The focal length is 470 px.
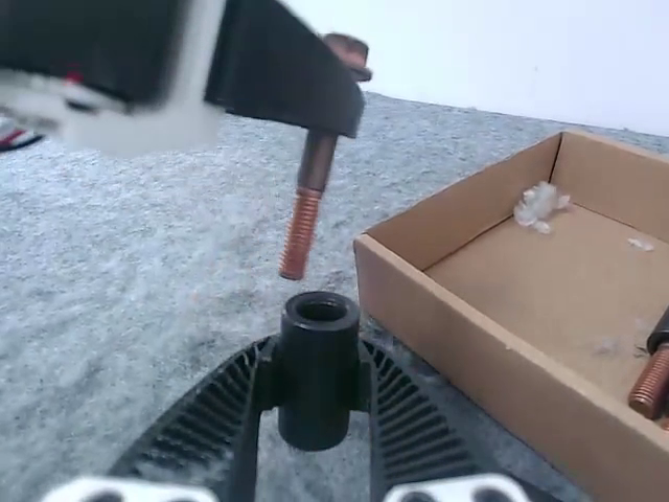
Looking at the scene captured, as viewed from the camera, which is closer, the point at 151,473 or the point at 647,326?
the point at 151,473

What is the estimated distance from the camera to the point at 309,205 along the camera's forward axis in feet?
0.448

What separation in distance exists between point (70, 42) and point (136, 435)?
0.450 feet

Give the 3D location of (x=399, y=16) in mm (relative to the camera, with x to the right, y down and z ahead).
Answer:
(49, -215, 432)

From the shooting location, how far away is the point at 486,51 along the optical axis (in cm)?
40.8

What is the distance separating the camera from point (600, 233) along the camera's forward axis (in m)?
0.243

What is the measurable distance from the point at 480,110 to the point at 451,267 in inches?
10.18

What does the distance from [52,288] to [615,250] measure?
27.6 centimetres

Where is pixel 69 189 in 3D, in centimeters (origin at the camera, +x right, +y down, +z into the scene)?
(-18.8, -4.2, 32.2)

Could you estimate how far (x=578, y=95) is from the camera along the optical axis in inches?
15.21

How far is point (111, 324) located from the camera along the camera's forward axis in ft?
0.681

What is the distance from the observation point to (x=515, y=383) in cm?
14.0

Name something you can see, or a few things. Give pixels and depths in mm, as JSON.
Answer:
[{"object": "black cylindrical sleeve", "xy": [317, 382], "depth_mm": 109}]

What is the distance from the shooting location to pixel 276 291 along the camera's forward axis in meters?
0.220

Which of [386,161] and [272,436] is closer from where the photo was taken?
[272,436]

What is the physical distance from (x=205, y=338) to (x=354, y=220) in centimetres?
11.1

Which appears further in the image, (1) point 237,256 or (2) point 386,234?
(1) point 237,256

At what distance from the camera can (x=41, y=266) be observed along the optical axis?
247 millimetres
